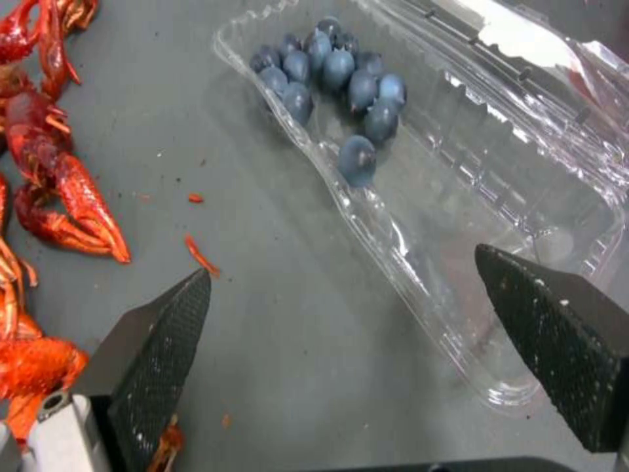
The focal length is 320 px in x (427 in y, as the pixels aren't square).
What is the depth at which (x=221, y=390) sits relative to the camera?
133mm

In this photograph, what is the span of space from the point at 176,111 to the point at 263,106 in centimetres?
5.5

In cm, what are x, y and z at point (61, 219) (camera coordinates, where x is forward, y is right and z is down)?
(14.8, -11.8, -0.7)

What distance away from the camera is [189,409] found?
0.425 feet

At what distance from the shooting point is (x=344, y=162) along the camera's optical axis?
174 mm

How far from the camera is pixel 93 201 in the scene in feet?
0.49

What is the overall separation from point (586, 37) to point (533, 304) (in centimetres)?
23.2

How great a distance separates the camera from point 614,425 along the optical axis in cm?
6.8

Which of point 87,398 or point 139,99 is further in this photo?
point 139,99

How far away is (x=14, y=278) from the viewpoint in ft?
0.45

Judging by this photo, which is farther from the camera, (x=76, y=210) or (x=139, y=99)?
(x=139, y=99)

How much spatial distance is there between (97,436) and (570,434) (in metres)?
0.16

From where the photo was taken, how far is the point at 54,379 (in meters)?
0.12

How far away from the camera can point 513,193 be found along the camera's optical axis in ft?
0.56

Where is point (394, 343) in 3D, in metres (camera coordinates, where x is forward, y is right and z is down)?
(0.140, 0.035, 0.034)

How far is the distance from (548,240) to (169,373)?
177 millimetres

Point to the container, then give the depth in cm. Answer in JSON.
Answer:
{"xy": [420, 197], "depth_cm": 17.2}

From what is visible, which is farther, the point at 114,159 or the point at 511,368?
the point at 114,159
